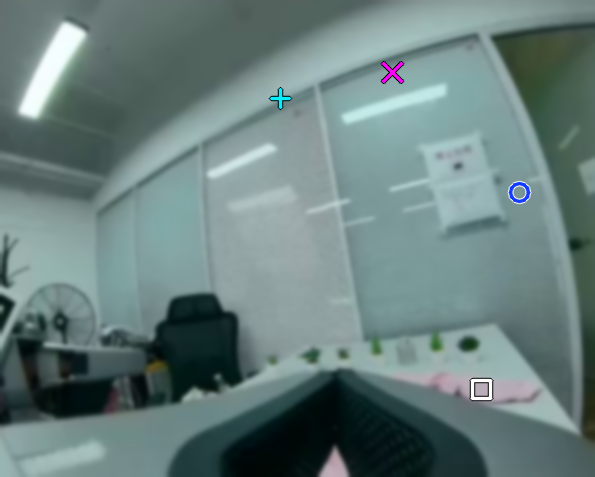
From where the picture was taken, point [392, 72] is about 1.40 m away.
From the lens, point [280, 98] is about 1.75 m away.
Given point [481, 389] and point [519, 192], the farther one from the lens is point [519, 192].
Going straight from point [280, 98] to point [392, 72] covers 0.78 m.
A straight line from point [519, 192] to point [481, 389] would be 1.02 m long.
